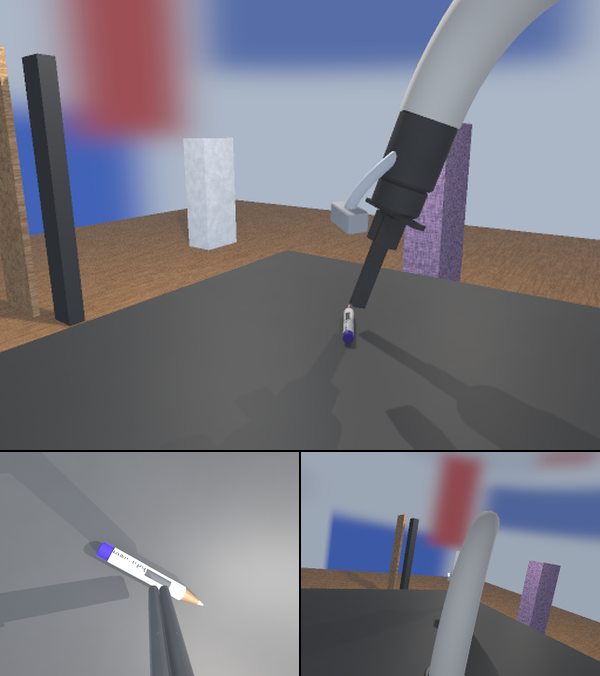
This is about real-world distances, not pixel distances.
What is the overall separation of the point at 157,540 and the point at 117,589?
5.5cm

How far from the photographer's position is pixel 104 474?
0.127 m

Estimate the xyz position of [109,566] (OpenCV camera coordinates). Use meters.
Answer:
(-0.034, 0.003, 0.132)

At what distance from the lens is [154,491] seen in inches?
5.32

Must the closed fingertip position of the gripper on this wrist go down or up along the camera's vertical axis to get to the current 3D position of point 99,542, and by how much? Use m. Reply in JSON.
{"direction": "up", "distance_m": 0.041}

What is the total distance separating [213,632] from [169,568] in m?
0.077

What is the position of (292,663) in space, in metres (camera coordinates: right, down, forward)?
(0.154, 0.108, 0.171)

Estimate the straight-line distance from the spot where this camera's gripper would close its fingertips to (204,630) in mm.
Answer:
71

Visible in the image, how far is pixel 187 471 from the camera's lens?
139mm

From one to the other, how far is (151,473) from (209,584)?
112 mm

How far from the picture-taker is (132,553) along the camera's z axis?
0.441 ft

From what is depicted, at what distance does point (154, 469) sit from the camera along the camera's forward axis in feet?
0.440

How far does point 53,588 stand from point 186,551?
0.115 m

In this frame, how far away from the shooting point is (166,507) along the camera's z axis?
0.138 metres

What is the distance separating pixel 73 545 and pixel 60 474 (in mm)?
55

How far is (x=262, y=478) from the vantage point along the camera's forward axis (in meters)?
0.153

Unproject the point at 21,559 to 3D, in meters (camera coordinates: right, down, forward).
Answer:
(-0.097, -0.003, 0.120)

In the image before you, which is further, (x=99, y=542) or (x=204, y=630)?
(x=204, y=630)

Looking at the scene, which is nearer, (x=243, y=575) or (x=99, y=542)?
(x=99, y=542)

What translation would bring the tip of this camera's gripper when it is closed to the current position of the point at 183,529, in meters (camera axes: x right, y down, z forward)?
(0.024, -0.055, 0.029)

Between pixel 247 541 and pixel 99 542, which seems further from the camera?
pixel 247 541

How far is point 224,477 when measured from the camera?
0.479 feet

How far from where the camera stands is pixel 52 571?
0.407ft

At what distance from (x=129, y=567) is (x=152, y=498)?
0.206 feet
